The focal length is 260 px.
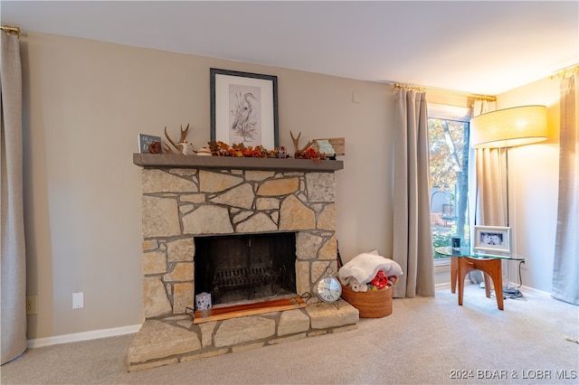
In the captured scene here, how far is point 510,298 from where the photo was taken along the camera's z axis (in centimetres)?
270

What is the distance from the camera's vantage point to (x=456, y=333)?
2.03m

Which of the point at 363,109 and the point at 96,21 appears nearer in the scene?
the point at 96,21

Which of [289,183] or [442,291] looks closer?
[289,183]

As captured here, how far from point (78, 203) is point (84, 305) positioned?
0.78 metres

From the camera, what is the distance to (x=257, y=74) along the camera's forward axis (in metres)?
2.39

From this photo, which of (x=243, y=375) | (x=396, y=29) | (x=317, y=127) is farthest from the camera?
(x=317, y=127)

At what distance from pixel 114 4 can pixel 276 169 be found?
4.94 feet

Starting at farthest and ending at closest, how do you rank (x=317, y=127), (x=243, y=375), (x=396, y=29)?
(x=317, y=127) > (x=396, y=29) > (x=243, y=375)

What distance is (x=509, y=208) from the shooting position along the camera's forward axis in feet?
10.1

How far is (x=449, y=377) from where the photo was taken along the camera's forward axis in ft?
5.08

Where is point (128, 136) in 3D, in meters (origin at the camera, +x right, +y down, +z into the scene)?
(-1.29, -0.45, 2.10)

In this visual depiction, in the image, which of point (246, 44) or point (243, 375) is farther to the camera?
point (246, 44)

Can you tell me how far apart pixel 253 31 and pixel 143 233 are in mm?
1697

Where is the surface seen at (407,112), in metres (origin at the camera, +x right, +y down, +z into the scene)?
(1.26, -0.86, 2.80)

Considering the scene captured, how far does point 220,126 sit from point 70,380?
6.44ft

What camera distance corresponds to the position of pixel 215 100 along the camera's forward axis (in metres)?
2.28

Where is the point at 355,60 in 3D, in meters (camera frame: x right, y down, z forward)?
(0.59, -1.18, 2.34)

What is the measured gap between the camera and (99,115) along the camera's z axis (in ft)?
6.70

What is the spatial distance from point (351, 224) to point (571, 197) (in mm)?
2118

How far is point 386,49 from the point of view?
2162mm

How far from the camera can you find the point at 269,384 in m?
1.50

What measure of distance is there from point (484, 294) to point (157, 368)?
316cm
